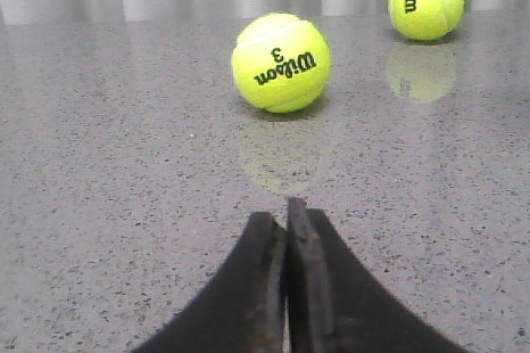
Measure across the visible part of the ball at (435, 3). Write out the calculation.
Real span ≈ 6.6 cm
Edges: (388, 3), (463, 3)
Apparent span = 463 - 388 = 75 px
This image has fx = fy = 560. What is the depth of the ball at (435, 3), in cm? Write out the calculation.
Distance from the camera = focal length × real span / apparent span = 560 × 6.6 / 75 = 49.3 cm
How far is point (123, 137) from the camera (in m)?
0.362
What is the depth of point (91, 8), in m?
0.668
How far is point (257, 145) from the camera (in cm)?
34.2
